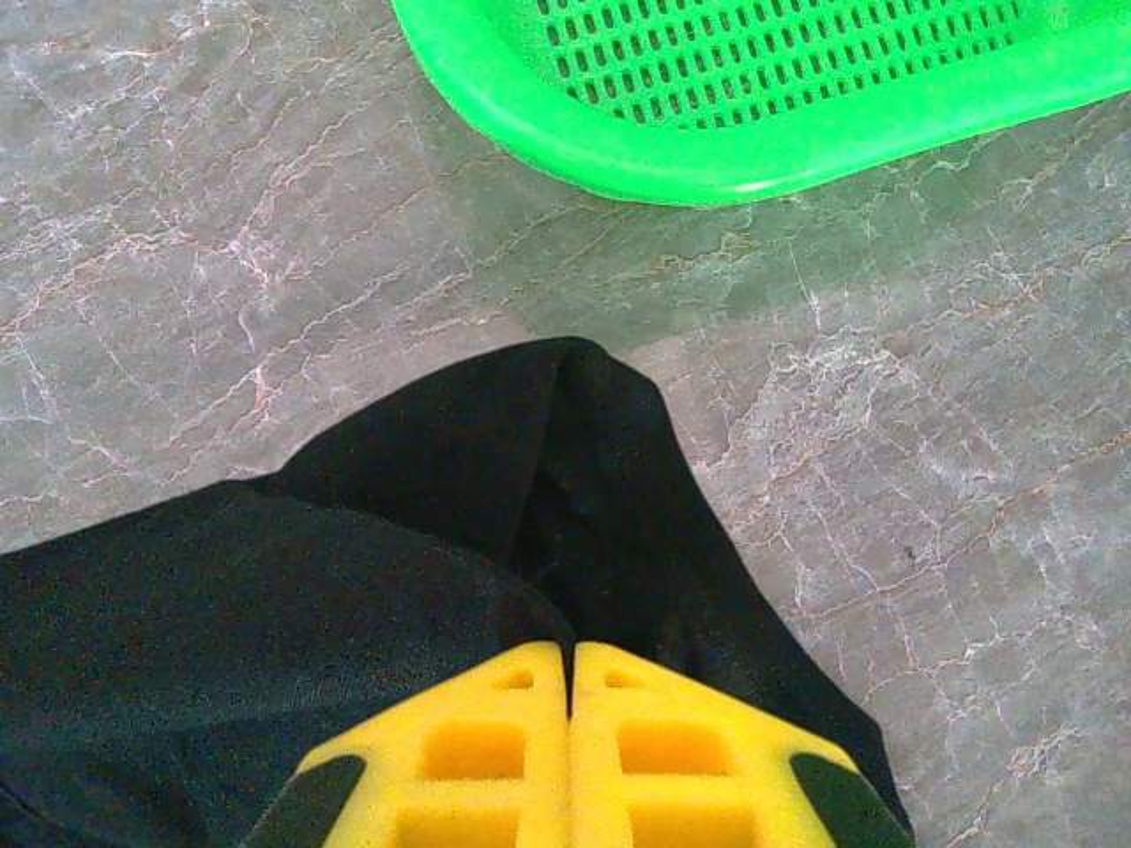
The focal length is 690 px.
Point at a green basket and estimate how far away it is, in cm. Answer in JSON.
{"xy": [661, 101], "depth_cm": 23.6}
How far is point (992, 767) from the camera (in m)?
0.23
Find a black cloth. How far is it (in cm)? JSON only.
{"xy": [513, 502], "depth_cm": 21.5}
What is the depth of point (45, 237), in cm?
22.6
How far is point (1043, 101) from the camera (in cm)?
14.8
